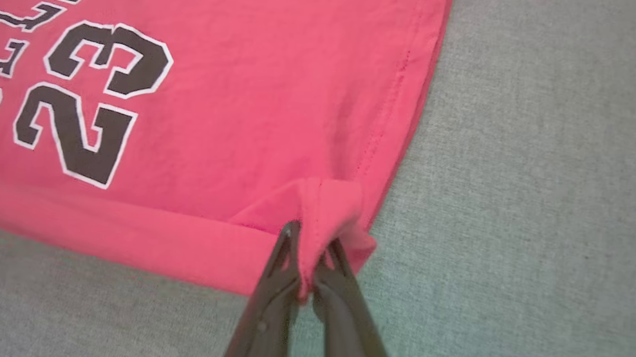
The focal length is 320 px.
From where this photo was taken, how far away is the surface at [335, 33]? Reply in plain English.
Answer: Depth: 19.3 centimetres.
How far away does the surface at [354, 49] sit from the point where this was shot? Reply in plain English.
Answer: The depth is 18.8 centimetres.
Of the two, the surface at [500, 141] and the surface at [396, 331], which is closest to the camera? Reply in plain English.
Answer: The nearer one is the surface at [396, 331].
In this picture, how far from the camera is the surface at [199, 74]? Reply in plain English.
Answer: Somewhere near 18.2 centimetres.
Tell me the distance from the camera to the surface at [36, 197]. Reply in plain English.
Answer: 14.2 centimetres from the camera.
